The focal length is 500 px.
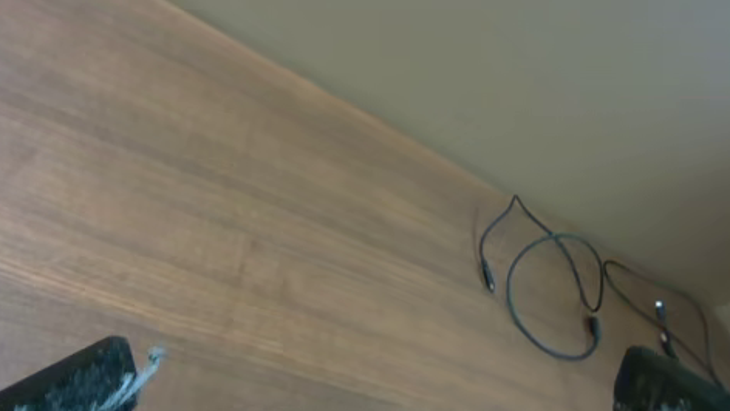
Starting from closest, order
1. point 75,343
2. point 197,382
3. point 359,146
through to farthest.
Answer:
point 75,343 < point 197,382 < point 359,146

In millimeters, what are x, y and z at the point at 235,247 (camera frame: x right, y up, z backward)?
(-100, -33, -396)

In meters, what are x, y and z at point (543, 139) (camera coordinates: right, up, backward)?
(0.253, 0.093, -0.698)

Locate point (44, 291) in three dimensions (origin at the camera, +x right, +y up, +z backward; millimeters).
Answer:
(-186, -50, -297)

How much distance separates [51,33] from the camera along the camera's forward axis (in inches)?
16.90

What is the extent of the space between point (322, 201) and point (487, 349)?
21.8 centimetres

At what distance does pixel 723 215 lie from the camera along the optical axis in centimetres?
80.1

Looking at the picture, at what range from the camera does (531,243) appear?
69.2 centimetres

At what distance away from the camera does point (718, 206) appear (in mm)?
788

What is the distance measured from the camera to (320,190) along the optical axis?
0.502m

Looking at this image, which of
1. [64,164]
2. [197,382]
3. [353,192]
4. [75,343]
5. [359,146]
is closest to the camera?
[75,343]

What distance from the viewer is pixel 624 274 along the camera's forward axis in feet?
2.675

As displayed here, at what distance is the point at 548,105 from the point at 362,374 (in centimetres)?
45.3

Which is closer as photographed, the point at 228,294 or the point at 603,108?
the point at 228,294

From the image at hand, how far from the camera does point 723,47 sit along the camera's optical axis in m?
0.605

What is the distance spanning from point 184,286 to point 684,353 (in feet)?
2.485

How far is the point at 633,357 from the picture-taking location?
0.091m

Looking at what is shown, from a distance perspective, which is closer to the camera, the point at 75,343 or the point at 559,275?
the point at 75,343

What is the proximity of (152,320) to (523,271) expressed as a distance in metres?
0.455

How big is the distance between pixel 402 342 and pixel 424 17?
1.218ft

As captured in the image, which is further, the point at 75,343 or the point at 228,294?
the point at 228,294

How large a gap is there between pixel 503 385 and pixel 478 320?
68 millimetres

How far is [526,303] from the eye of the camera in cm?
58.7
